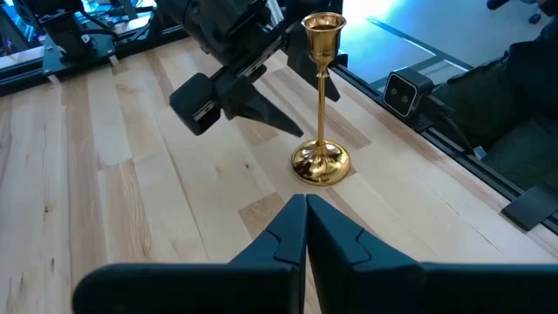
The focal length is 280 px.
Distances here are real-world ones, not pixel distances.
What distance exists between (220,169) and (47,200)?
0.214 meters

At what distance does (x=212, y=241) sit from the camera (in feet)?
0.924

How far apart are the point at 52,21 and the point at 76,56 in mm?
68

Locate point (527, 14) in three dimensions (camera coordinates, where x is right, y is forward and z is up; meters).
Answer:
(2.031, 2.312, 1.200)

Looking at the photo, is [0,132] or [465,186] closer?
[465,186]

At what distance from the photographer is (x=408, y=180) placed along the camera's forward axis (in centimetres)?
30.5

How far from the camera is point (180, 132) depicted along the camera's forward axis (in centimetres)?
39.9

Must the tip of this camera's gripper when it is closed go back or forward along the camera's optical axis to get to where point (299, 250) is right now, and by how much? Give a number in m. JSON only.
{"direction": "back", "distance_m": 0.045}

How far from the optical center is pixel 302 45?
297 mm

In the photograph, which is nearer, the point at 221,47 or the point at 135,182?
the point at 221,47

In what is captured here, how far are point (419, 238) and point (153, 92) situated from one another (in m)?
0.447

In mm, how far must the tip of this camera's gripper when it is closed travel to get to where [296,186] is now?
206

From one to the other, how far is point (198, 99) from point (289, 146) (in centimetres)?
13.2

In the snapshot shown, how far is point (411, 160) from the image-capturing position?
12.66 inches

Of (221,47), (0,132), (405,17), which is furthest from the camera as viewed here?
(405,17)

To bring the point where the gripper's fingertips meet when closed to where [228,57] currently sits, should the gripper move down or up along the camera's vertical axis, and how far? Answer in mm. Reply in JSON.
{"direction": "up", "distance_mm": 120}

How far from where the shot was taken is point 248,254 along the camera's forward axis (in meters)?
0.063

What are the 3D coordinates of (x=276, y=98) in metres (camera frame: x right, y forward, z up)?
(-0.007, 0.426, 0.091)

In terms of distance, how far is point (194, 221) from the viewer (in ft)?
0.982

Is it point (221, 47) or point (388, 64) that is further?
point (388, 64)

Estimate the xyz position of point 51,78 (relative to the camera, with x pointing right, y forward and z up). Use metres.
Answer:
(-0.428, 0.521, 0.151)

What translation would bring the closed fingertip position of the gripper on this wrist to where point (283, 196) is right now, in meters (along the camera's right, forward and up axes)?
(-0.007, 0.198, -0.021)

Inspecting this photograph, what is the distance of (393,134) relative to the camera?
352 millimetres

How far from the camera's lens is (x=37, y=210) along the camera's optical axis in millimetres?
331

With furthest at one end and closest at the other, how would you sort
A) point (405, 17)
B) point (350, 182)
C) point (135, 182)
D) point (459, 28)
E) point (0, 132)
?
point (405, 17), point (459, 28), point (0, 132), point (135, 182), point (350, 182)

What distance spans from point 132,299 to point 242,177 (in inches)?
11.70

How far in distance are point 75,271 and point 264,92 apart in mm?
323
